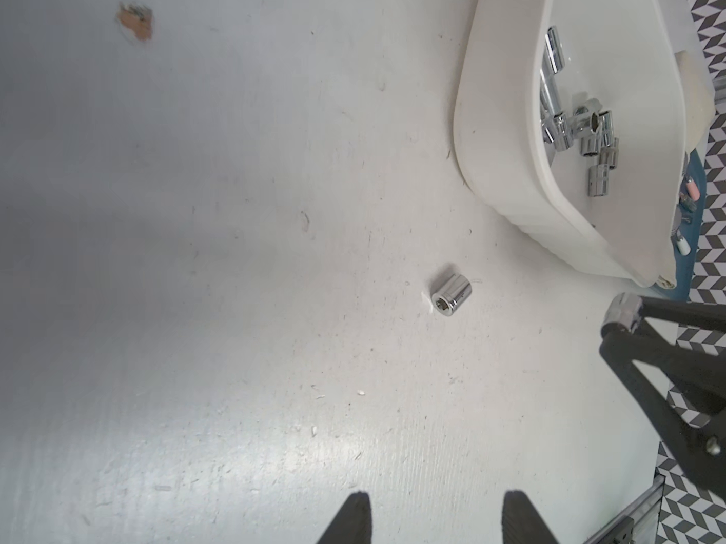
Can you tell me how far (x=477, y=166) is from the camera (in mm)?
196

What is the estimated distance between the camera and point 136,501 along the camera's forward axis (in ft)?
0.455

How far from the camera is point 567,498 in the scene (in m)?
0.347

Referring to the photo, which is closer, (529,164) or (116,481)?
(116,481)

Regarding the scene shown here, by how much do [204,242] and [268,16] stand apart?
0.304 feet

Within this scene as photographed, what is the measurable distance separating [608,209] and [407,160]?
10.09 inches

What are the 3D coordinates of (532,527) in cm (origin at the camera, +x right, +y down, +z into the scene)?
(3.7, 5.2, 6.7)

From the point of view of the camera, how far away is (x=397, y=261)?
0.662 ft

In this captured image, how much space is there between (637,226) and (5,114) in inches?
16.05

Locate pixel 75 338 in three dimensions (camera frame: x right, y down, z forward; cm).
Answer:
(-9.4, 2.2, 12.9)

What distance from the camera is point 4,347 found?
0.121 m

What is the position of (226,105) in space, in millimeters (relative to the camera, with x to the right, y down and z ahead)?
(-52, -61, 152)

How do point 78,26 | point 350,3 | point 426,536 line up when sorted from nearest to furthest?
point 78,26 → point 350,3 → point 426,536

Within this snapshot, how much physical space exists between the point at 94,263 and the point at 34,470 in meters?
0.065

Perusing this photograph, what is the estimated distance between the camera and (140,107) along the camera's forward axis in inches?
5.42

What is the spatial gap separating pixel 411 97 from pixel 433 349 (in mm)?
144

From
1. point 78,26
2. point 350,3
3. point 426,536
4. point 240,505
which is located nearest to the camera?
point 78,26

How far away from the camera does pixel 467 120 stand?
19.6 centimetres

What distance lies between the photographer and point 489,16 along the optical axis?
0.651 feet

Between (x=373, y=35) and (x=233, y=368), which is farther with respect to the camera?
(x=373, y=35)

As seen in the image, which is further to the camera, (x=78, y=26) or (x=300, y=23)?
(x=300, y=23)

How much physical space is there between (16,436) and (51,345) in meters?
0.027

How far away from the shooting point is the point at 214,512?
0.502 ft
